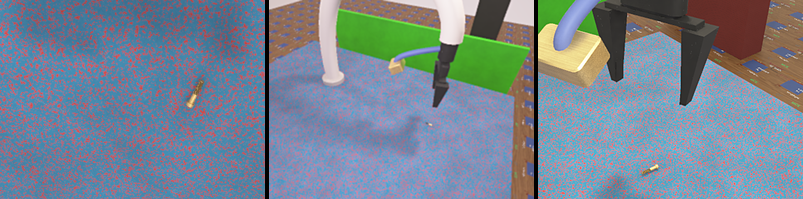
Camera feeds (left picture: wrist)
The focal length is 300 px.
Find which of the surface at 237,70 and the surface at 27,94 lies farther from the camera.
the surface at 27,94

How far is the surface at 50,191 beyond the bolt at 194,94 as seen from the camera? (Unit: centimeters) No need to be exact.
9 cm

Tell which is farther away: the surface at 152,157 or the surface at 198,67.
the surface at 152,157

how far between the surface at 27,94 and the bolt at 194,94
(Unit: centimeters) No need to be exact.
14 cm

